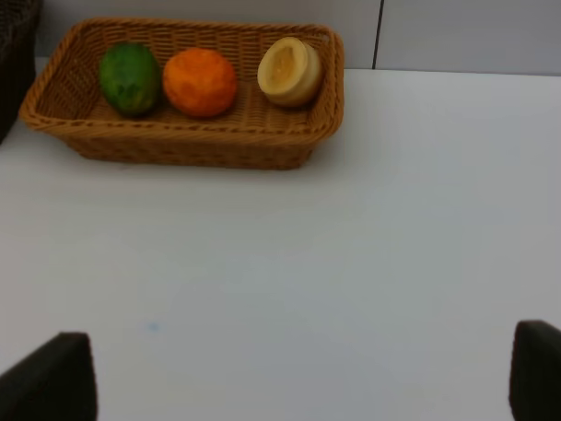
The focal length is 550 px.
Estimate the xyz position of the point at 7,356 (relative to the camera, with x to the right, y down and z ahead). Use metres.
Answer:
(-0.206, 0.111, 0.425)

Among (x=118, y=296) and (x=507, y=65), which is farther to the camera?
(x=507, y=65)

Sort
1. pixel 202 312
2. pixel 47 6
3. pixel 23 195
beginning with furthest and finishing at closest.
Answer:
pixel 47 6
pixel 23 195
pixel 202 312

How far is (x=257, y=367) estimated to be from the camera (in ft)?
1.361

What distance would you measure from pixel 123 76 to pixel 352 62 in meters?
0.275

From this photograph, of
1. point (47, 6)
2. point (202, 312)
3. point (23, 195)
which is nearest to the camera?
point (202, 312)

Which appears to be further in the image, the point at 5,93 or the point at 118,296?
the point at 5,93

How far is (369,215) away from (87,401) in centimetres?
42.2

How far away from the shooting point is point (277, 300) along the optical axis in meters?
0.455

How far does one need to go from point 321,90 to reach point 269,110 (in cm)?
6.6

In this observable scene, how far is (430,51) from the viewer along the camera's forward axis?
0.658 m

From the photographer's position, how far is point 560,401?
9.9cm

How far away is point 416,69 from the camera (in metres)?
0.677

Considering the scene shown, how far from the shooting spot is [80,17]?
0.658m

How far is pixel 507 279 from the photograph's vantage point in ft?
1.523

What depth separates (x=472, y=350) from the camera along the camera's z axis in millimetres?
420

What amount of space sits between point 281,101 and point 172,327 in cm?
26.9

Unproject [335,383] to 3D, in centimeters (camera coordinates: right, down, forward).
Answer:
(4.0, 12.6, 40.4)

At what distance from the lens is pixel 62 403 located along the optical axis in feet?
0.342

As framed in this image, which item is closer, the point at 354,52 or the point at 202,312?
the point at 202,312

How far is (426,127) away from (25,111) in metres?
0.402

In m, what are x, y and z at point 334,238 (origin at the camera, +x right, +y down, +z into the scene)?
(0.049, 0.025, 0.499)

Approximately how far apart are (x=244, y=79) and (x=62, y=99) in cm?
20.4
